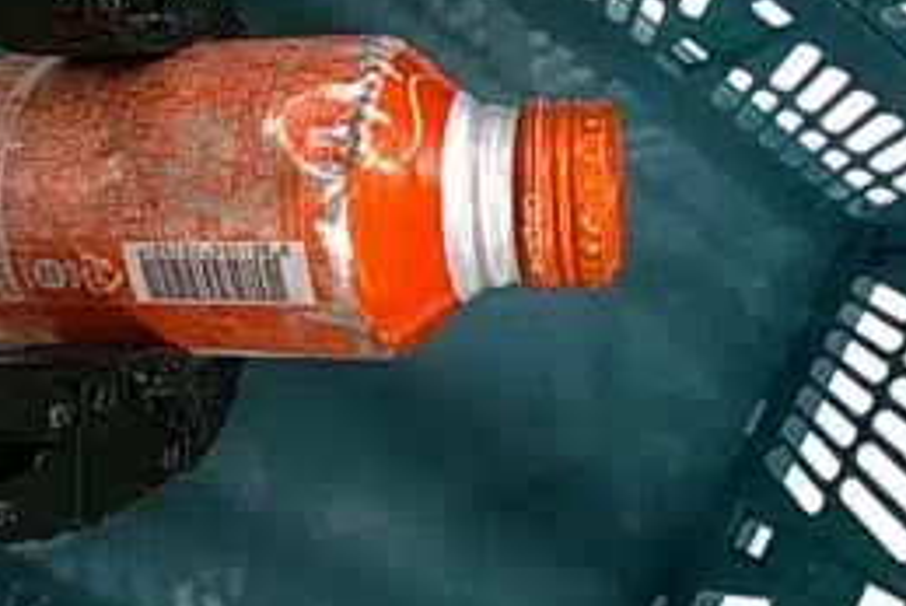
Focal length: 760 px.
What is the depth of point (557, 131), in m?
0.152
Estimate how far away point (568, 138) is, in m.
0.151
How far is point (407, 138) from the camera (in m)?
0.145
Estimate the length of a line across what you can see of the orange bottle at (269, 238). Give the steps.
Physical span ≈ 6.3 cm
Edge pixels: (269, 43), (269, 352)
Span in pixels = 352 - 43 = 309 px
